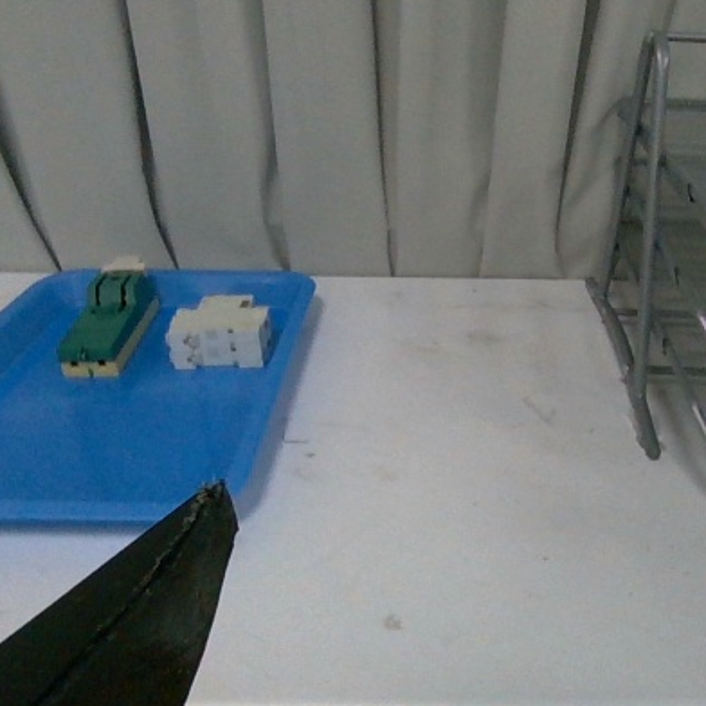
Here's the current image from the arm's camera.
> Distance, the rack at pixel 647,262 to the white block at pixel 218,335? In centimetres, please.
34.2
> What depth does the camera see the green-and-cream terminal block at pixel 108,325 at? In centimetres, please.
60.0
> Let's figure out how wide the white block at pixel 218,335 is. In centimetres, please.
8.3
